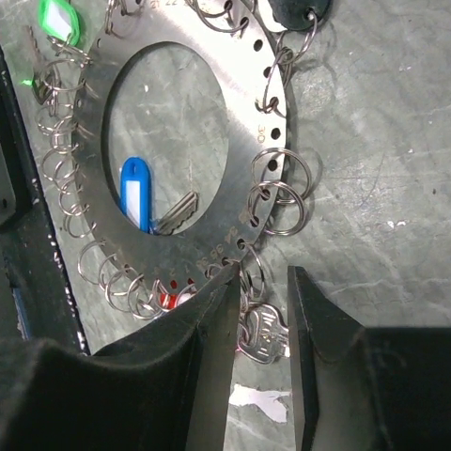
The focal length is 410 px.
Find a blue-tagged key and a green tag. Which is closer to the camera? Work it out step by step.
Blue-tagged key: pixel (135, 173), depth ≈ 20.0 cm
Green tag: pixel (57, 23), depth ≈ 22.2 cm
Compare the depths: 20.0 < 22.2
Answer: blue-tagged key
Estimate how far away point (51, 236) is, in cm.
25.7
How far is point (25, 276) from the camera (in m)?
0.278
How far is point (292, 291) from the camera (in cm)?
12.1
